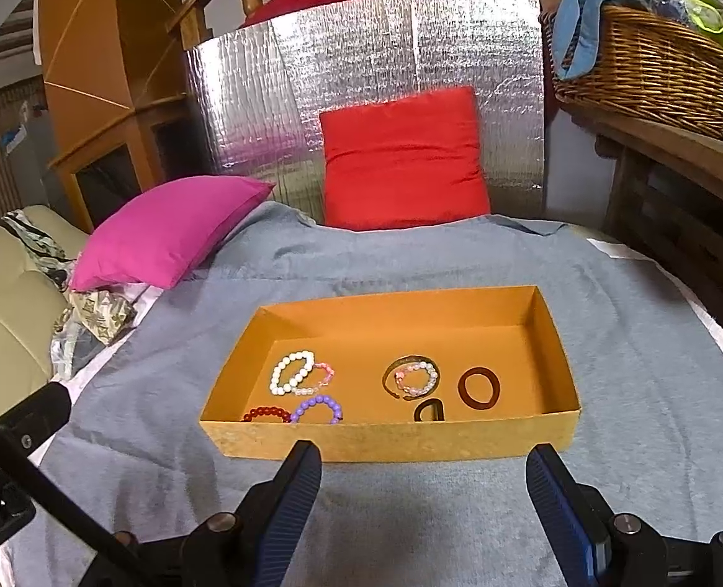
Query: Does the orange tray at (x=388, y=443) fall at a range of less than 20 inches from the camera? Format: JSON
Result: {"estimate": true}
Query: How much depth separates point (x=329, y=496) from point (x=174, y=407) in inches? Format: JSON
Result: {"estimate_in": 6.0}
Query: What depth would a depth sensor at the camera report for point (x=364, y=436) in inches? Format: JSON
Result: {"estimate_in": 12.3}
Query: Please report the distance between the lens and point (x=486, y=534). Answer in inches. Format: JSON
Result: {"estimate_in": 9.9}
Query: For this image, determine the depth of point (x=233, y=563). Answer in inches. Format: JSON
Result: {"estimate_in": 2.4}
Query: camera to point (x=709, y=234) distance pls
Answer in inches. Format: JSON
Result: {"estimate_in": 22.3}
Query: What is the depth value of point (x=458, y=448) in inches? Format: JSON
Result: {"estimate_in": 12.0}
